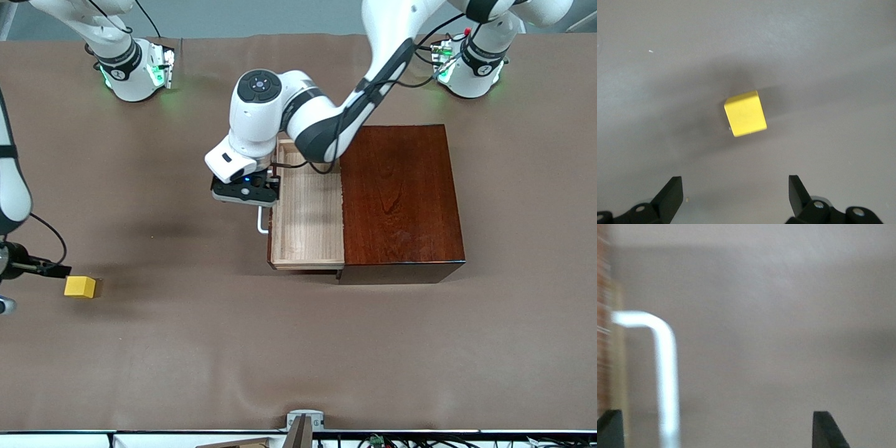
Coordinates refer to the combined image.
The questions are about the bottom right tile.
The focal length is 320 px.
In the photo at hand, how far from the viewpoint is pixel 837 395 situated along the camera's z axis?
37.5 centimetres

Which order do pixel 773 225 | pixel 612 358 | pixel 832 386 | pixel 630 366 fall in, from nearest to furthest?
pixel 612 358
pixel 630 366
pixel 773 225
pixel 832 386

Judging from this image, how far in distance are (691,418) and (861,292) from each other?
0.774 ft

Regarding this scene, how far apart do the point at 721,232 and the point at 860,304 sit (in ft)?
0.587

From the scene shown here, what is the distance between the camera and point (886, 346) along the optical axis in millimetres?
384

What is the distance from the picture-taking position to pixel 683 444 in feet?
1.122

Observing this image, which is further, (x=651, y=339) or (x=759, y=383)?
(x=759, y=383)

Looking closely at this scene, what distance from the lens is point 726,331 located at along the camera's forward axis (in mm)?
344

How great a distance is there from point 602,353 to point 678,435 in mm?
189

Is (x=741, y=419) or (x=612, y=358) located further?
(x=741, y=419)

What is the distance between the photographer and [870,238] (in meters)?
0.372

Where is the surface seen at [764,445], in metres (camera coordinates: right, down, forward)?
(0.020, 0.117, 0.361)

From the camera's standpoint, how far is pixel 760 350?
0.353m

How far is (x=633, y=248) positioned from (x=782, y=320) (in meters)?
0.174

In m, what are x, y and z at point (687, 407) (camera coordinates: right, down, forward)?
(-0.061, 0.074, 0.340)

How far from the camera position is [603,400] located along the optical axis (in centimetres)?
18.1

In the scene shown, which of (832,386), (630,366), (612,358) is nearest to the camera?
(612,358)

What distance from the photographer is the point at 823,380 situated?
0.370 m

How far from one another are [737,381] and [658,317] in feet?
0.351

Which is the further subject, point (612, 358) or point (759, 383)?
point (759, 383)

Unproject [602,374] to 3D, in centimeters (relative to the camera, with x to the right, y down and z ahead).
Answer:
(-7.9, 2.1, 17.7)

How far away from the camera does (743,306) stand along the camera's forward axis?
346mm

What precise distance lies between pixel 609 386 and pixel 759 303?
20.2cm
